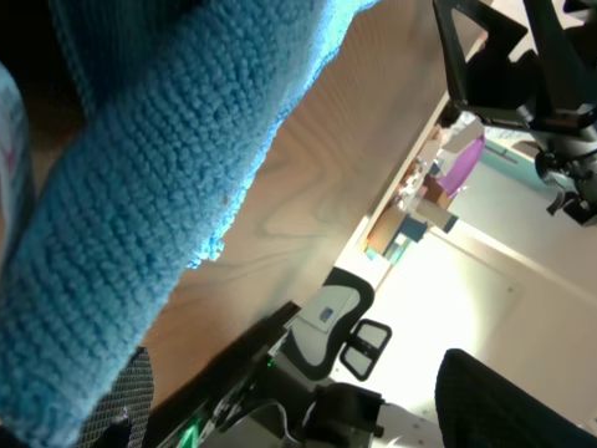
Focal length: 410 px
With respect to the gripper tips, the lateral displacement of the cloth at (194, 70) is 1.3 cm to the left.
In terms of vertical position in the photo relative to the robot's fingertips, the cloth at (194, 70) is further up.
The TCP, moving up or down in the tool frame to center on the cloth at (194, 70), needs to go 6.6 cm up.
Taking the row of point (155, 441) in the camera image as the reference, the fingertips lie above it.
